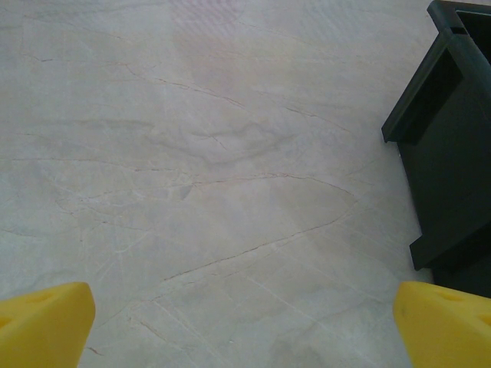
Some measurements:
Side of the black bin at (453, 145) with respect to the end effector: left or right?
Right.
To aim at the black bin at (453, 145), must I shift up or down in what my camera sees?
Up.
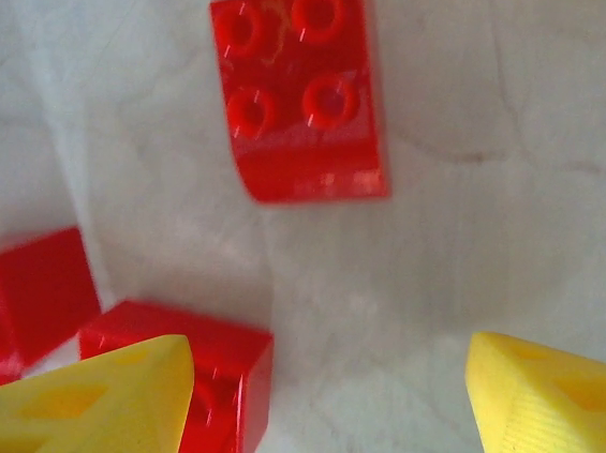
To aim at the red four-stud brick at (306, 89), must I shift up or down in what my camera sees?
Up.
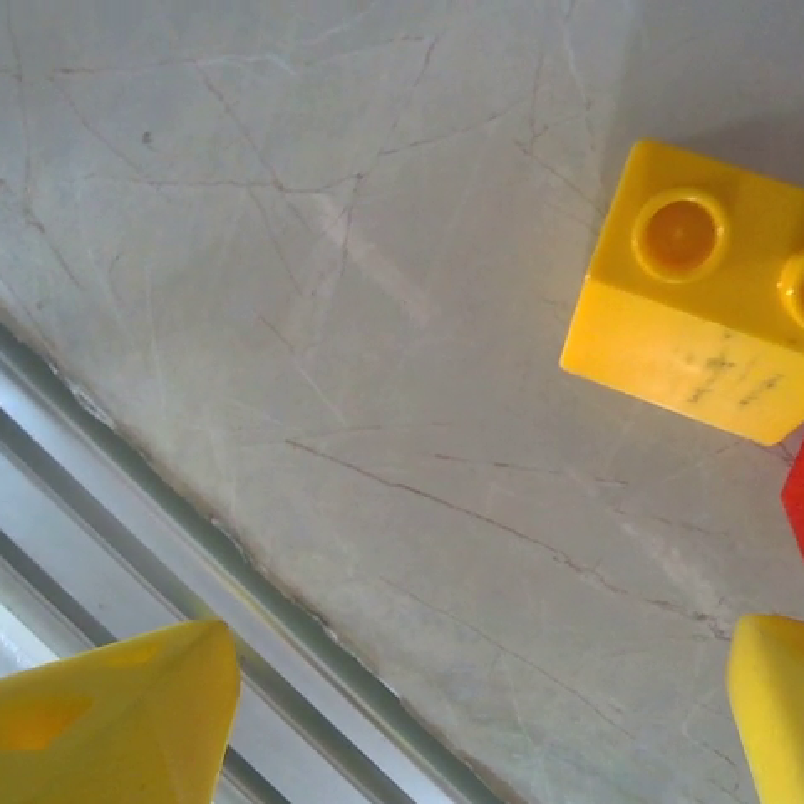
To aim at the two-stud yellow brick, must I shift up or down in what my camera sees?
Up.
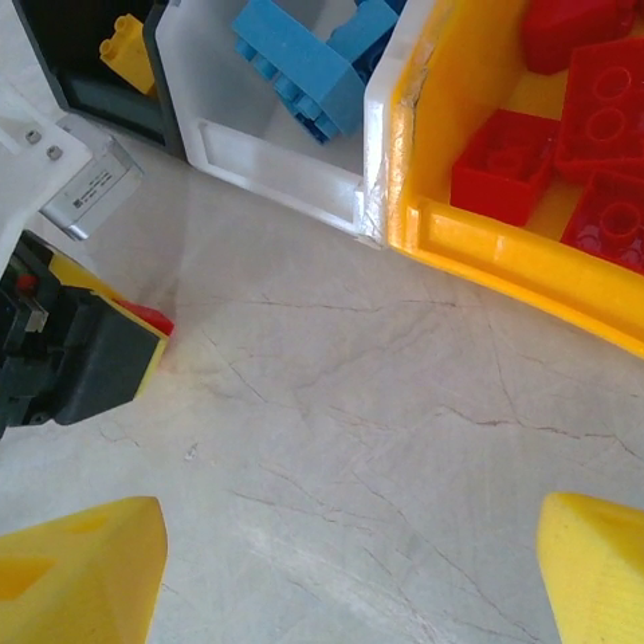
To aim at the yellow bin at (522, 262), must I shift up or down in what my camera sees?
Up.
